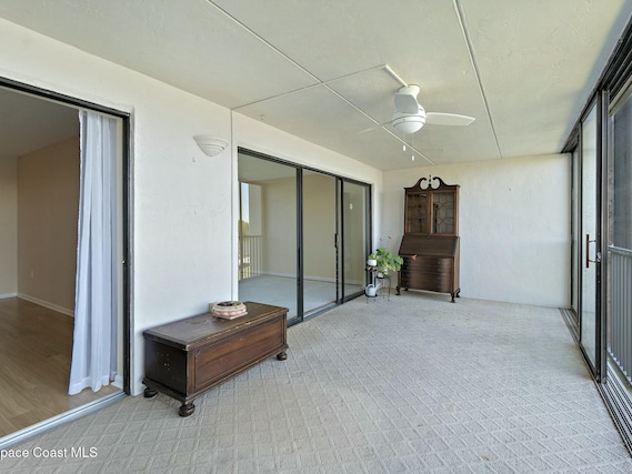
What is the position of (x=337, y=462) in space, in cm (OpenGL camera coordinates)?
(11, -118, -168)

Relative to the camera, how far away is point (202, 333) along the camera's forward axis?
224 centimetres

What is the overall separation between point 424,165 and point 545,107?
2.80 metres

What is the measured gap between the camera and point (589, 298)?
3133mm

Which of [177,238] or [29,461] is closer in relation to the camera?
[29,461]

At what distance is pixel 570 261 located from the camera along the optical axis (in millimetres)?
4884

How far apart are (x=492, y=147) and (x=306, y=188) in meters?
2.62

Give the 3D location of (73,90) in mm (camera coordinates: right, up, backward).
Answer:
(-1526, 923, -1952)

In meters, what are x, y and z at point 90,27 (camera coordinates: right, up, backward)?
(-1.26, 1.17, -1.74)

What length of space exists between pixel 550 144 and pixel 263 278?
13.5ft

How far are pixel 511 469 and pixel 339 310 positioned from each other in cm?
318

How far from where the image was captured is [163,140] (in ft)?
8.05

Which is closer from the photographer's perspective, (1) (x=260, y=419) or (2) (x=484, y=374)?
(1) (x=260, y=419)

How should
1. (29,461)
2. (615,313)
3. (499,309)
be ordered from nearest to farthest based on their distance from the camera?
1. (29,461)
2. (615,313)
3. (499,309)

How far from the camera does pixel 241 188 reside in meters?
3.33

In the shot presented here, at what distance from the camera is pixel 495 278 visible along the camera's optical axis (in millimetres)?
5384

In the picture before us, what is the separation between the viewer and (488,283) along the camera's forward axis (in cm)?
545

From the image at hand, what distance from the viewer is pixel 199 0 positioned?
156 cm

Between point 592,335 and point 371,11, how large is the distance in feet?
10.8

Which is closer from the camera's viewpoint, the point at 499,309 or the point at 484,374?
the point at 484,374

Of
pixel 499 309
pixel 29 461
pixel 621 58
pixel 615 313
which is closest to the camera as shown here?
pixel 29 461

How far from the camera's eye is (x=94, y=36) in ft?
5.97

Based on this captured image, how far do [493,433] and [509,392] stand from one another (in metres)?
0.60
